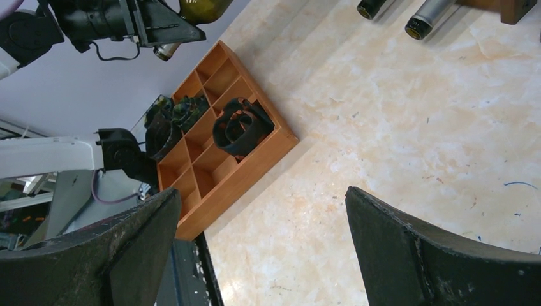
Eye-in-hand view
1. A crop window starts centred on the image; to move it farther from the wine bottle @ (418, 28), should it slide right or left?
left
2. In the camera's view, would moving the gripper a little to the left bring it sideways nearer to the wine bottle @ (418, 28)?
no
